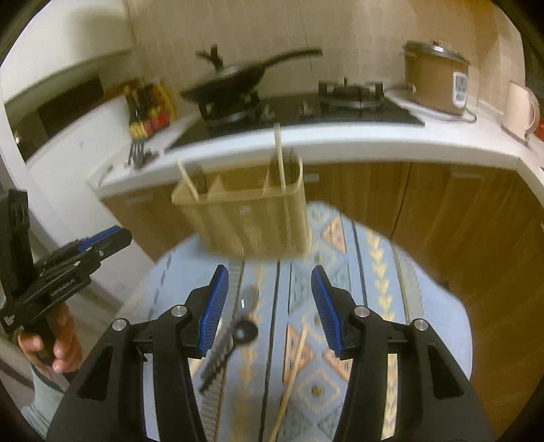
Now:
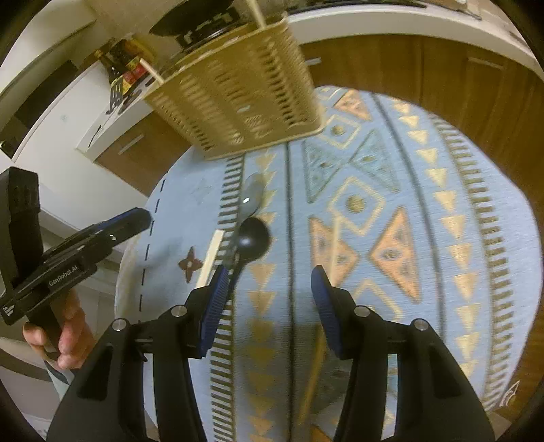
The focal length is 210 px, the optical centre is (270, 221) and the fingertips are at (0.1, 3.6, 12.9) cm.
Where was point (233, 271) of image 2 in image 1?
[228, 351]
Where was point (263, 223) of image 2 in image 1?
[253, 323]
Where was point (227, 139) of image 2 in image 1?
[233, 248]
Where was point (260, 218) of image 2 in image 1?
[252, 320]
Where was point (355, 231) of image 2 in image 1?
[316, 339]
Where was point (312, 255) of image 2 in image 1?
[285, 349]
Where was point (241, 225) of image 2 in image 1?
[237, 323]
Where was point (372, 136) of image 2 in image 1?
[343, 268]
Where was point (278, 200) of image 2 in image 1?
[267, 308]
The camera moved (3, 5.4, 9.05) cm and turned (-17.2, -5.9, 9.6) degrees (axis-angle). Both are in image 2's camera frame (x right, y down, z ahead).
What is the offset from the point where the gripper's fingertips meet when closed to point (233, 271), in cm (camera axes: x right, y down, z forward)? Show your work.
Same point in image 1: (228, 351)
Lens distortion: too large to triangulate
Estimated depth ≈ 20.7 cm
Right of the camera ≈ -3.8 cm
Down from the camera ≈ 5.1 cm
From the fingertips = (right, down, depth) - fingertips = (-3.8, 5.1, 20.7) - (0.1, 3.6, 12.9) = (-3.9, 1.5, 7.8) cm
Between the fingers? no
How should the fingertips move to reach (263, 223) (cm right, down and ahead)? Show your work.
Same point in image 1: (253, 323)
Lens distortion: too large to triangulate
Estimated depth ≈ 19.8 cm
Right of the camera = (x - centre x) · depth / focal length = (263 - 270) · 19.8 / 210 = -0.7 cm
Down from the camera = (y - centre y) · depth / focal length = (223 - 221) · 19.8 / 210 = 0.2 cm
From the fingertips = (right, down, depth) - fingertips = (-0.7, 0.2, 19.8) - (0.1, 3.6, 12.9) = (-0.8, -3.4, 6.9) cm
Between the fingers? no
